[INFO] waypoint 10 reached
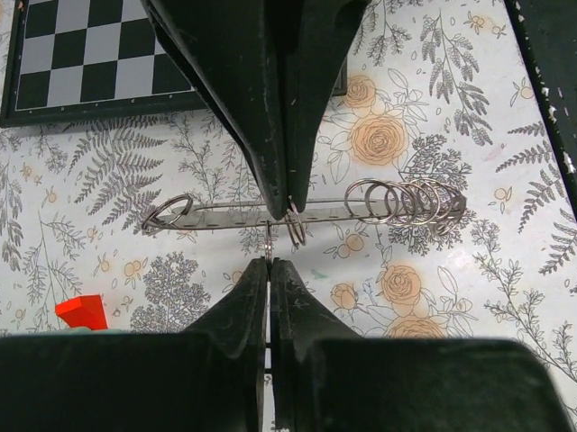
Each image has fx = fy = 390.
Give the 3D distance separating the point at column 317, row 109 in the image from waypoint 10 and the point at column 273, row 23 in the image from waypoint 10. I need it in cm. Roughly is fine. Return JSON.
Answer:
{"result_cm": 3}
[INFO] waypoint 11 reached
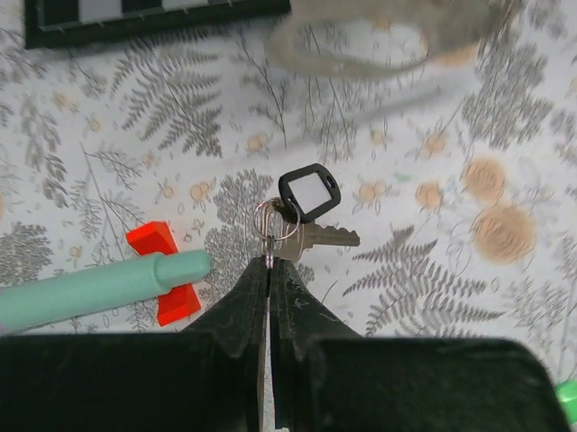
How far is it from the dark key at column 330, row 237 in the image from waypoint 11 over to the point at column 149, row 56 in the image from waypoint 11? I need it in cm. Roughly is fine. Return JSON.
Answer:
{"result_cm": 25}
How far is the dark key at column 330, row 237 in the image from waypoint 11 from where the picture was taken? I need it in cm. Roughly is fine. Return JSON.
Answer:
{"result_cm": 16}
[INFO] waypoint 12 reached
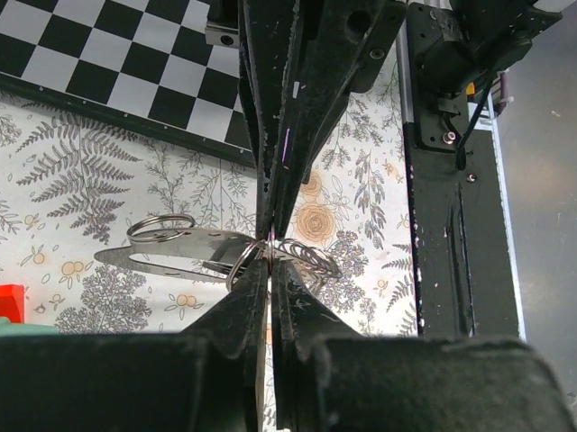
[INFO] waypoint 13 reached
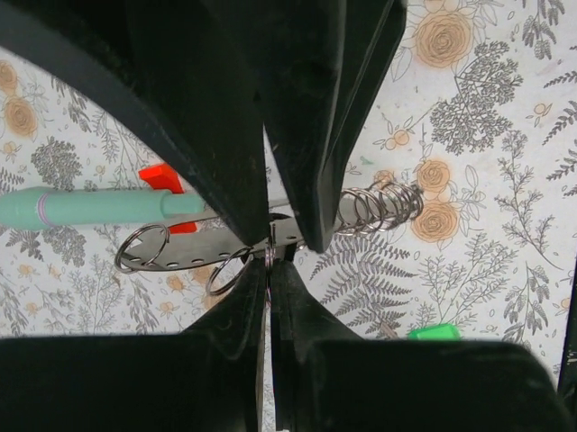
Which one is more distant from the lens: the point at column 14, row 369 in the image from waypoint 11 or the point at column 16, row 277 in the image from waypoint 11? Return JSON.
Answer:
{"result": "point at column 16, row 277 in the image from waypoint 11"}
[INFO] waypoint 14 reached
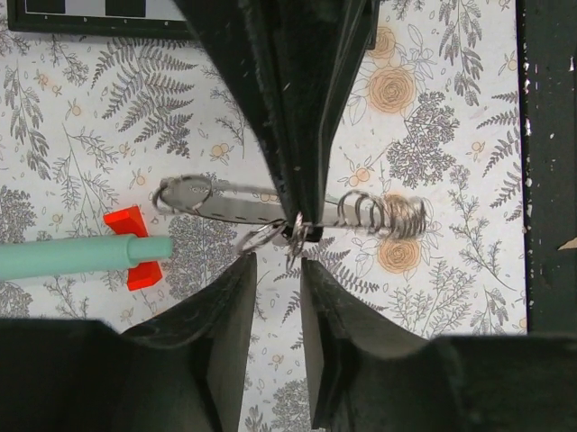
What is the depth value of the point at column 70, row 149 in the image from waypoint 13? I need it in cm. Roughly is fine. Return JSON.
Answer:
{"result_cm": 40}
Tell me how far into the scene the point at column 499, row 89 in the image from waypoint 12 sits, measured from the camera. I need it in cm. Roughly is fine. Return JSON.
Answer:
{"result_cm": 50}
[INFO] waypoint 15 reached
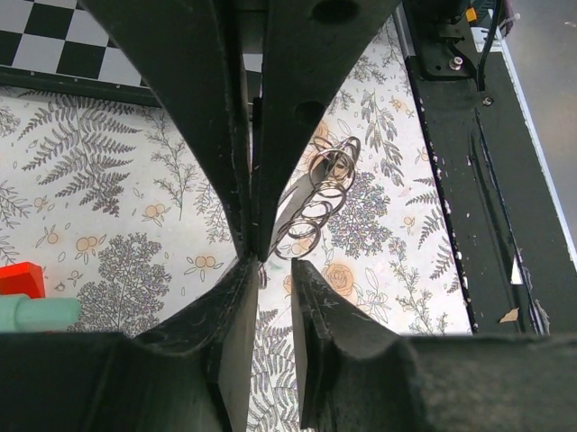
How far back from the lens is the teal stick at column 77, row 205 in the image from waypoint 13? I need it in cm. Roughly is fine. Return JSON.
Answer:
{"result_cm": 38}
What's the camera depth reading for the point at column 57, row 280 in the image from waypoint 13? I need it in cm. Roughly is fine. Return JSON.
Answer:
{"result_cm": 47}
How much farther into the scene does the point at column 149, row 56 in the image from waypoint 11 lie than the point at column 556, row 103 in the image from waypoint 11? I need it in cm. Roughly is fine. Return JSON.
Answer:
{"result_cm": 5}
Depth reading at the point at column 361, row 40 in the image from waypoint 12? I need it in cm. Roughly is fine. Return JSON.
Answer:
{"result_cm": 12}
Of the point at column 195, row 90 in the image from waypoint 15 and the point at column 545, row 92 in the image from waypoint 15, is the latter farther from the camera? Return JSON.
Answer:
{"result": true}
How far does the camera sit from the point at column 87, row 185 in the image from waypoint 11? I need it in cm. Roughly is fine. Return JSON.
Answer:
{"result_cm": 32}
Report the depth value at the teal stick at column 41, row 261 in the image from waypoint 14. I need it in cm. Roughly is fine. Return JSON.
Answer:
{"result_cm": 35}
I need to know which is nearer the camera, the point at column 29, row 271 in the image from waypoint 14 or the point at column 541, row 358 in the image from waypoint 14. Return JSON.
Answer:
{"result": "point at column 541, row 358 in the image from waypoint 14"}
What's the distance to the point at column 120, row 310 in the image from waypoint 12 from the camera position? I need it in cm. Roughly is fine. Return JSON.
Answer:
{"result_cm": 32}
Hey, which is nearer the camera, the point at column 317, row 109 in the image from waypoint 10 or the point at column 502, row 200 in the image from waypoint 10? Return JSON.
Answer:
{"result": "point at column 317, row 109 in the image from waypoint 10"}
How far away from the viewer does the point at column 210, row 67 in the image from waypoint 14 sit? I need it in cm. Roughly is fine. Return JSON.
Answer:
{"result_cm": 35}
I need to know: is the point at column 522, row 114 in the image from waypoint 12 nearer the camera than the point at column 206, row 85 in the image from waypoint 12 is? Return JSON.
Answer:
{"result": false}
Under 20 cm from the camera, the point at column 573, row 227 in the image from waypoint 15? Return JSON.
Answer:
{"result": false}
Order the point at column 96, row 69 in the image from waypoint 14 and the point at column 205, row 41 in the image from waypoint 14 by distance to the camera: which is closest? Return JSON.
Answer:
{"result": "point at column 205, row 41 in the image from waypoint 14"}
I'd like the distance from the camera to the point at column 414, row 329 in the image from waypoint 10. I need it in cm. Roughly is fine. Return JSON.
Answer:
{"result_cm": 26}
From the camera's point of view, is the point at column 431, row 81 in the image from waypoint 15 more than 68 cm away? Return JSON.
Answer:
{"result": false}
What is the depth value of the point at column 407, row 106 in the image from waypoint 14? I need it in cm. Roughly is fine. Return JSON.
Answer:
{"result_cm": 34}
